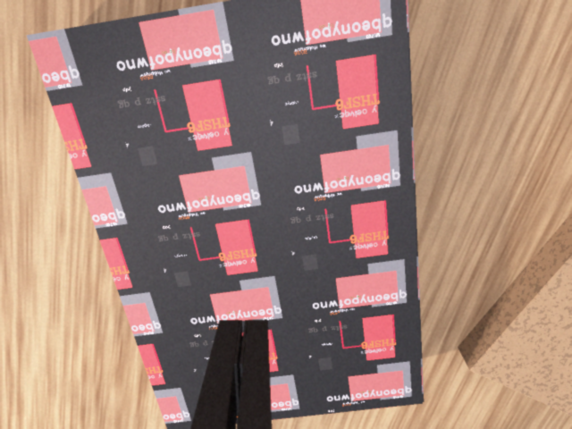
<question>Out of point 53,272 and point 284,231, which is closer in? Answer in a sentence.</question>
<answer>That would be point 284,231.</answer>
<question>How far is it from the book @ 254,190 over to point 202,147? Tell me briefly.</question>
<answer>Best guess: 3.1 centimeters.</answer>
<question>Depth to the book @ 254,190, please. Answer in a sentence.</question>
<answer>Its depth is about 21.1 centimeters.</answer>
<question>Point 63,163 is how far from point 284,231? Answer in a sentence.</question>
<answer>They're about 12.9 centimeters apart.</answer>
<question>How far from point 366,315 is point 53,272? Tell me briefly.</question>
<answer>About 18.9 centimeters.</answer>
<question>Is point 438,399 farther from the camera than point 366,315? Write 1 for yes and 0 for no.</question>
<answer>1</answer>
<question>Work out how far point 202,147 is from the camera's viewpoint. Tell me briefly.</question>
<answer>20.3 centimeters.</answer>
